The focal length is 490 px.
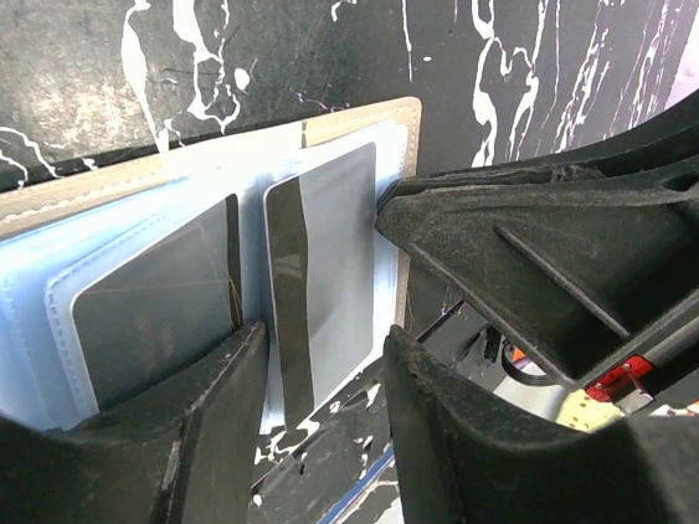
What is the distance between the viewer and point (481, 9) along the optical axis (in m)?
0.18

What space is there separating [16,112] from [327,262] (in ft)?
0.30

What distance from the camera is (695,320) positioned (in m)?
0.14

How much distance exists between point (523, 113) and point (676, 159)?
0.10 metres

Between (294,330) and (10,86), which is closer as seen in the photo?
(10,86)

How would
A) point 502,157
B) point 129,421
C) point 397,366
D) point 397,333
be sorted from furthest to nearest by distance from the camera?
point 502,157
point 397,333
point 397,366
point 129,421

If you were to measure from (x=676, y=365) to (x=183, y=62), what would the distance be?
156mm

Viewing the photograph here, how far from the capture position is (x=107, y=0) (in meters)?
0.09

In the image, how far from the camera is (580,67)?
28.4 centimetres

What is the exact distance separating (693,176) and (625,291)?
0.118 ft

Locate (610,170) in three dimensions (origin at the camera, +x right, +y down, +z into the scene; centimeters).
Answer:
(8.2, -2.9, 15.7)

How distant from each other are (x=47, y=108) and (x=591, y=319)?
0.15 m

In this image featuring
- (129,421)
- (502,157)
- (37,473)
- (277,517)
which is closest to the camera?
(37,473)

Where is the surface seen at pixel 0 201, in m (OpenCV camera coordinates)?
(-0.064, -0.011, 0.086)

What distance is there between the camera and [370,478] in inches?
10.48

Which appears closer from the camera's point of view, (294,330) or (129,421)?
(129,421)

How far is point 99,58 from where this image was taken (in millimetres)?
91

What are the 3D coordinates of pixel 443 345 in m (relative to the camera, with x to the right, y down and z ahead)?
(0.054, 0.049, 0.284)

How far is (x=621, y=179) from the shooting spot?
0.447 feet

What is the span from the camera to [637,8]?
0.32m

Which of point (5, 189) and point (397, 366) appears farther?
point (397, 366)

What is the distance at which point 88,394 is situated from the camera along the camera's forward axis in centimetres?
9.9
